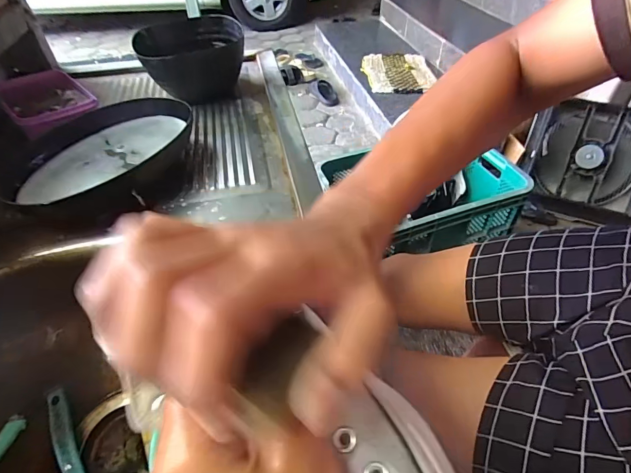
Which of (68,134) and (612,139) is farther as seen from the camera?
(612,139)

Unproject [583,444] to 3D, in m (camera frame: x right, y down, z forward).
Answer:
(0.239, 0.185, 0.322)

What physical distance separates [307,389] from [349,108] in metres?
2.081

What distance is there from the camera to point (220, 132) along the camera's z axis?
53.3 centimetres

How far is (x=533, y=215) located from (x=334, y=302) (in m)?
1.355

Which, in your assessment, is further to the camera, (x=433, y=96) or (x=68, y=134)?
(x=68, y=134)

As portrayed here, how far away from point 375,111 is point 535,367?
1.611 m

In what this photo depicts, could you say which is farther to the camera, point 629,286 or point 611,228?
point 611,228

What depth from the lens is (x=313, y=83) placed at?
2222mm

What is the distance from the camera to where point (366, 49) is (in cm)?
229.2

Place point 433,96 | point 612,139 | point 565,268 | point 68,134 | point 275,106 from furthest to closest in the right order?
point 612,139, point 275,106, point 68,134, point 565,268, point 433,96

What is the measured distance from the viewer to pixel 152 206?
41.9 centimetres

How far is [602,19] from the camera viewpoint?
22.6 centimetres

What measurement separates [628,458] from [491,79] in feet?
1.101

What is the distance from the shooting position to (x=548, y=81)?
0.959 ft

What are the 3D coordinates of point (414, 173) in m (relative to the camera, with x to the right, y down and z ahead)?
(0.067, -0.043, 0.250)

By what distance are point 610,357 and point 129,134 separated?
59.7 cm

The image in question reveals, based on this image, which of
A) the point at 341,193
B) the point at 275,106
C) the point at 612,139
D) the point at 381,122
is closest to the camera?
the point at 341,193

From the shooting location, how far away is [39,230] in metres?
0.391

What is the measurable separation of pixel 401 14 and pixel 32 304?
2667mm

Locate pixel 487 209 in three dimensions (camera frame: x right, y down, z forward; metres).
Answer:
(0.441, -0.070, 0.943)

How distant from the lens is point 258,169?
18.27 inches

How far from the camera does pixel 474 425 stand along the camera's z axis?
0.422 m
